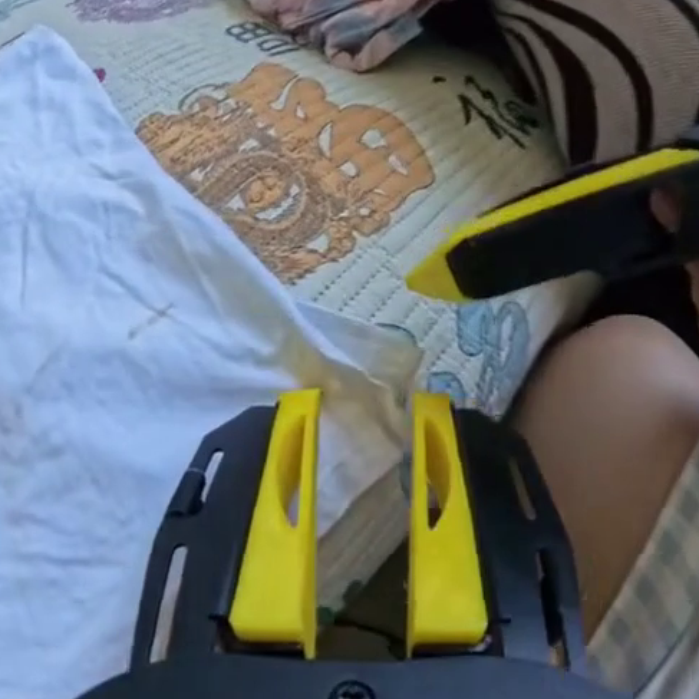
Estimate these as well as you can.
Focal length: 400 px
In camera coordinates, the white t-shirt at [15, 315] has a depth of 14.9 centimetres.
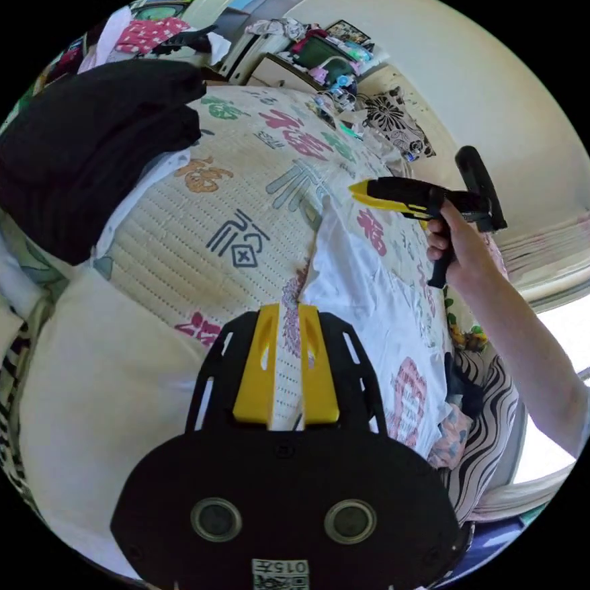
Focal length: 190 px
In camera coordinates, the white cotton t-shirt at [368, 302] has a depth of 31.2 centimetres.
